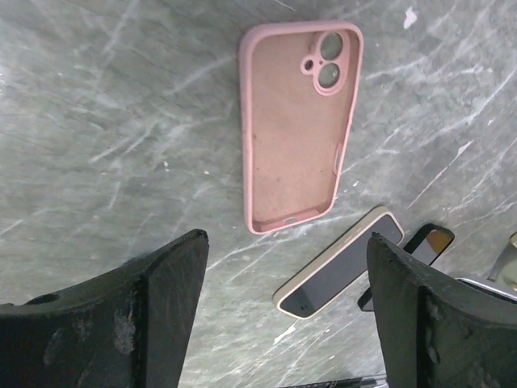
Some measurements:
Q1. Quick sanity check: is the small white scrap at pixel (411, 16) closer than 0.084 m to the end effector tips?
A1. no

Q2. how much to nudge the hand left or right for the pink phone case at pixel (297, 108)
I need it in meters.
A2. right: 0.003

Q3. Let me know the depth of the pink phone case. I need it in meters.
A3. 0.228

